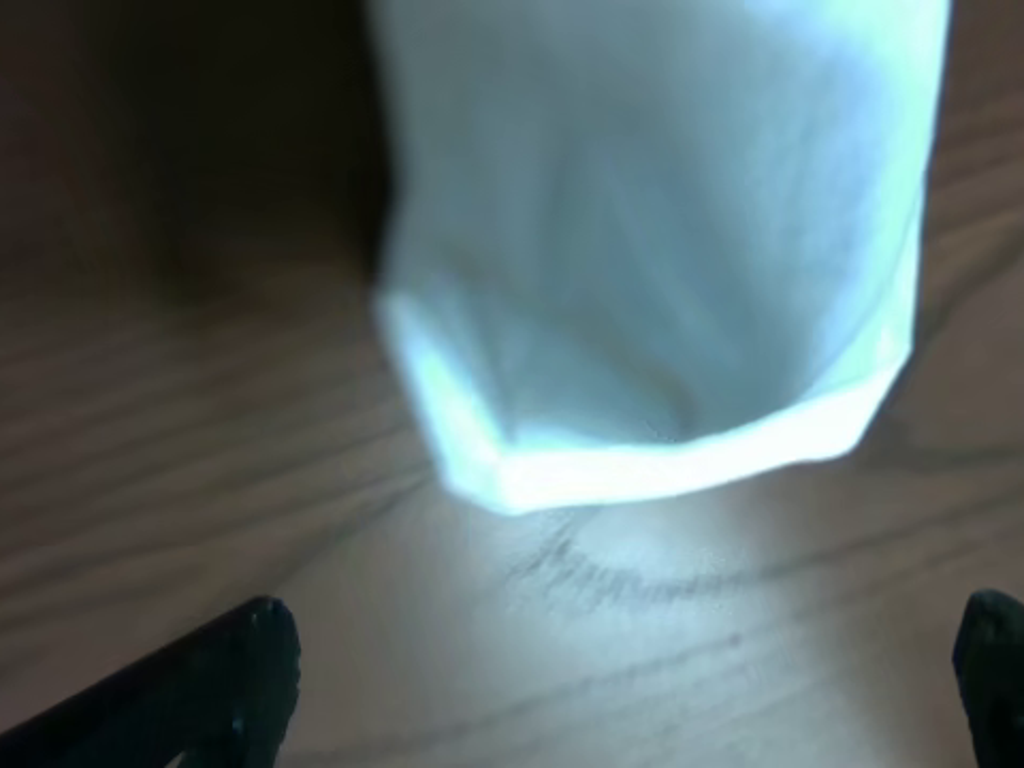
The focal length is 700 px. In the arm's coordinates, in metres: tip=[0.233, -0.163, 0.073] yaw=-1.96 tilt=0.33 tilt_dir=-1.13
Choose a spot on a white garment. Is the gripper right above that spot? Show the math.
White garment: at (647, 297)
Where the gripper would land: (534, 452)
Error right in the picture ≈ 0.028 m
Error up in the picture ≈ 0.039 m
Picture right, in the arm's axes = (cos(yaw), sin(yaw)) = (cos(-1.96), sin(-1.96)) = (-0.379, -0.925)
Picture up, in the arm's axes = (-sin(yaw), cos(yaw)) = (0.925, -0.379)
Move = error right × picture right + error up × picture up = 0.028 × (-0.379, -0.925) + 0.039 × (0.925, -0.379) = (0.025, -0.041) m
Target = tip + move = (0.233, -0.163) + (0.025, -0.041) = (0.258, -0.204) m
Length of the move = √(0.025² + (-0.041)²) = 0.048 m
Lined up (within 0.02 m)? 0.048 ≥ 0.02, so no
